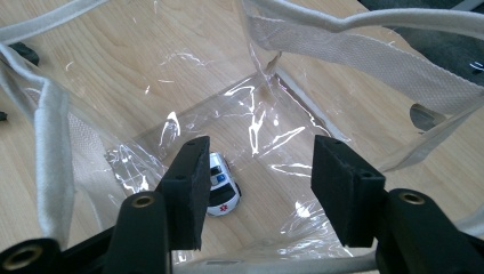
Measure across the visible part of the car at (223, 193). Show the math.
True size ≈ 4.9 cm
Edge pixels: (222, 214), (226, 164)
Size in the image = √((226 - 222)² + (214 - 164)²) = 50 px
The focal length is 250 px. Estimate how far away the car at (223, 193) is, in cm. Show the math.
Distance = focal length × true size / size in the image = 250 × 4.9 / 50 = 24.5 cm
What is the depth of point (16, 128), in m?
0.28
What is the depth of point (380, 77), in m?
0.18
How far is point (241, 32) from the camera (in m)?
0.35
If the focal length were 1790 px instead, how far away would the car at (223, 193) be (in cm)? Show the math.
Distance = focal length × true size / size in the image = 1790 × 4.9 / 50 = 175.4 cm
